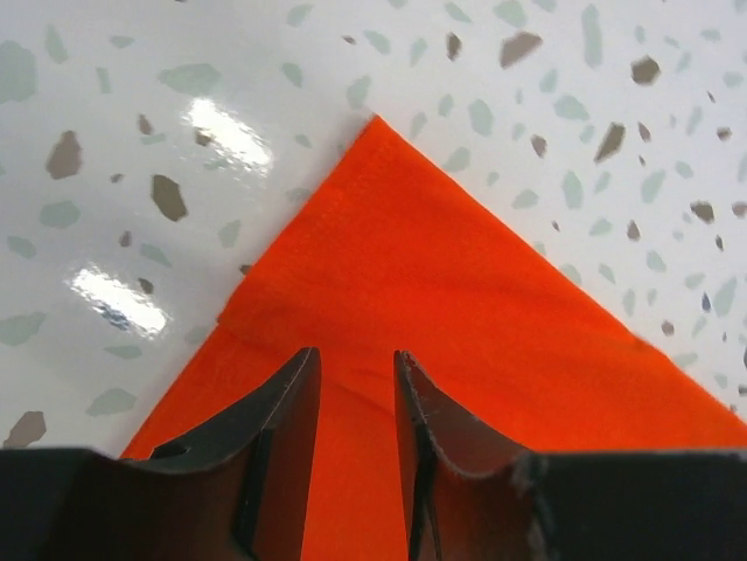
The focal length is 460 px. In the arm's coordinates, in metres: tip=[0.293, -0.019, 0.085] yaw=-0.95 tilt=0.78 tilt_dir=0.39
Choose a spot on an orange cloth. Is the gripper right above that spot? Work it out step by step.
Orange cloth: at (392, 262)
Spot straight below the gripper: (327, 321)
Gap right in the image: about 0.032 m
Gap up in the image: about 0.029 m
Image right, in the arm's axes = (cos(yaw), sin(yaw)) = (cos(-0.95), sin(-0.95)) = (0.582, -0.813)
Image up, in the arm's axes = (-sin(yaw), cos(yaw)) = (0.813, 0.582)
Move = gap right * image right + gap up * image up = 0.032 * (0.582, -0.813) + 0.029 * (0.813, 0.582) = (0.042, -0.009) m
New position = tip + move = (0.293, -0.019) + (0.042, -0.009) = (0.335, -0.028) m
Distance to move = sqrt(0.042^2 + (-0.009)^2) = 0.043 m
Lined up (within 0.02 m)? 0.043 >= 0.02, so no
